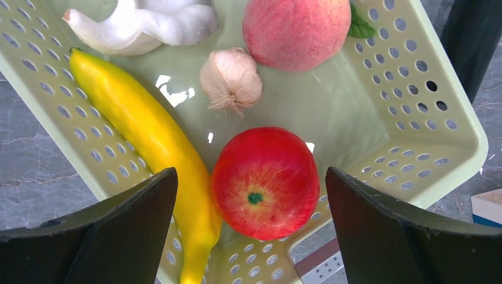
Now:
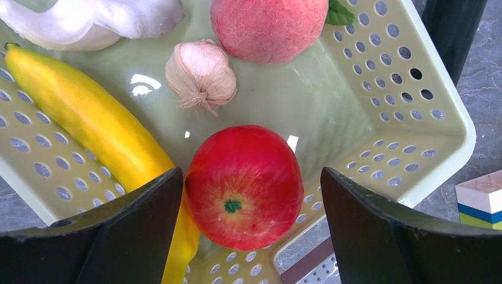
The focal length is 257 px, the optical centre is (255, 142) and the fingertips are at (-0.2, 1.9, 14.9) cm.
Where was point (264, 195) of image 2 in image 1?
[284, 189]
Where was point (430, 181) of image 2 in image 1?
[440, 187]
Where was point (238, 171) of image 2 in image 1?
[261, 167]
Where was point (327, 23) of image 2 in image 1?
[349, 36]
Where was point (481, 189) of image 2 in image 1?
[497, 201]
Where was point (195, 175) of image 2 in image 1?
[222, 169]
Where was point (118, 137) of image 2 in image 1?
[155, 132]
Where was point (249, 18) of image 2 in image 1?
[278, 31]
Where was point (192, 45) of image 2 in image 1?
[225, 52]
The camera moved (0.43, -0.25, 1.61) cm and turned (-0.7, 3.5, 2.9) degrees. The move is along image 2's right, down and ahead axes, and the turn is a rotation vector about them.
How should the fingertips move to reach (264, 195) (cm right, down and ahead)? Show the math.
Match in image 1: (284, 189)
Lens distortion: small, but the parallax is too slight for a reliable depth
Depth by eye ≈ 13.1 cm
Right of the camera = (x − centre x) × depth ÷ focal length = (264 − 255) × 13.1 ÷ 257 = 0.5 cm
Down from the camera = (y − centre y) × depth ÷ focal length = (195 − 142) × 13.1 ÷ 257 = 2.7 cm
Offset = (right, down, depth) − fingertips = (0.5, 2.7, 13.1) − (-0.2, 1.9, 14.9) = (0.7, 0.8, -1.8) cm
Is that point where the fingertips would close? yes
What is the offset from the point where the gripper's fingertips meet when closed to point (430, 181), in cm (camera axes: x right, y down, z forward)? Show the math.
Match in image 1: (440, 187)
Lens distortion: small
Corrected for the turn = (440, 187) rotated by (0.7, -3.5, -2.9) degrees = (419, 173)
Parallax in x = 419 − 430 = -11 px
Pixels from centre = 419 − 255 = 164 px
Depth = (focal length × move right − pixels from centre × move ahead) ÷ parallax = (257 × 0.43 − 164 × 1.61) ÷ (-11) = (110.51 − 264.04) ÷ (-11) = -153.53 ÷ (-11) = 14.0 cm
Right of the camera = (x − centre x) × depth ÷ focal length = (430 − 255) × 14.0 ÷ 257 = 9.5 cm
Down from the camera = (y − centre y) × depth ÷ focal length = (181 − 142) × 14.0 ÷ 257 = 2.1 cm
Offset = (right, down, depth) − fingertips = (9.5, 2.1, 14.0) − (-0.2, 1.9, 14.9) = (9.7, 0.2, -0.9) cm
Is that point where the fingertips would close? no
